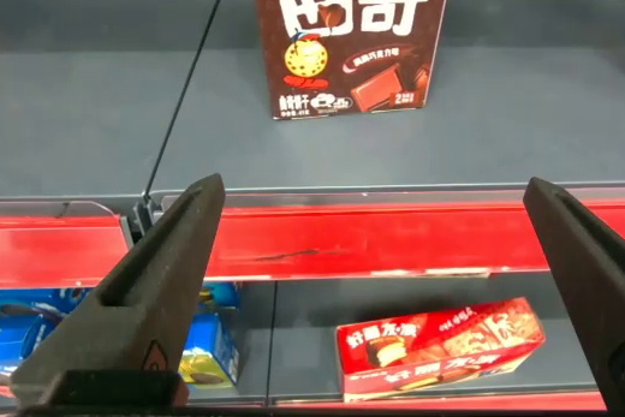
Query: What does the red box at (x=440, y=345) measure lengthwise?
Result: around 24 centimetres
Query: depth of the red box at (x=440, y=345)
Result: I'd estimate 46 centimetres.
